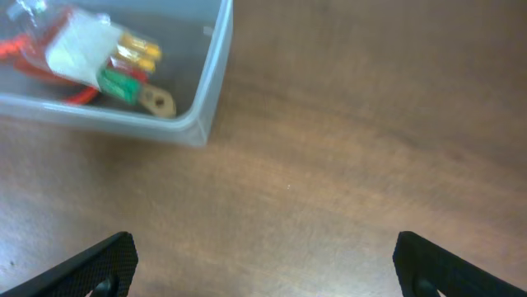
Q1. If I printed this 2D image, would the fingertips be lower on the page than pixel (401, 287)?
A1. No.

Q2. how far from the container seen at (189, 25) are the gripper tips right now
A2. About 32.4 cm straight-line.

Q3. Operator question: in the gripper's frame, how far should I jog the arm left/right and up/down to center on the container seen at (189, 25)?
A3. It's 9.3 cm left and 7.2 cm up.

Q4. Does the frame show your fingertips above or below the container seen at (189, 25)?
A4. The fingertips appear below the container seen at (189, 25) in the frame.

